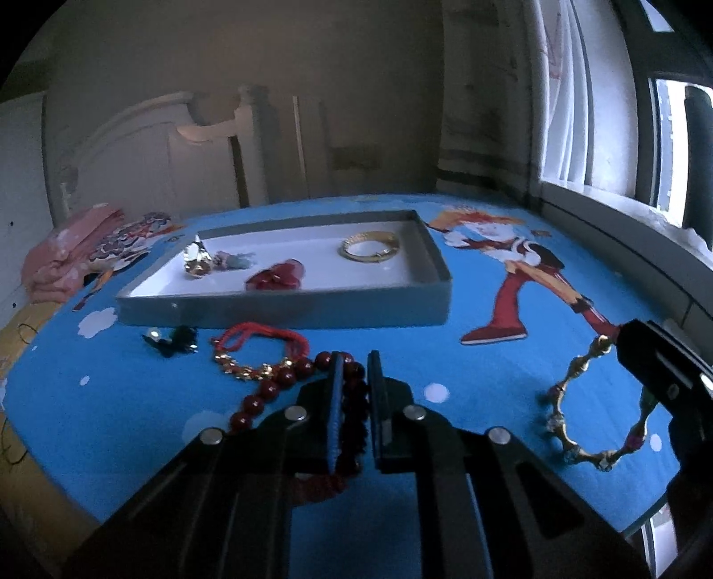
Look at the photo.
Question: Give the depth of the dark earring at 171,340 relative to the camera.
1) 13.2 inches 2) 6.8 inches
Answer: 2)

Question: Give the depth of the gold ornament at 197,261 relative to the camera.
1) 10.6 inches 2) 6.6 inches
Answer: 1)

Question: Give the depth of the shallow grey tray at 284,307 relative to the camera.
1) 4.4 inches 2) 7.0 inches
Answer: 2)

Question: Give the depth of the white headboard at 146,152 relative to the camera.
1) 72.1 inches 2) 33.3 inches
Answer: 2)

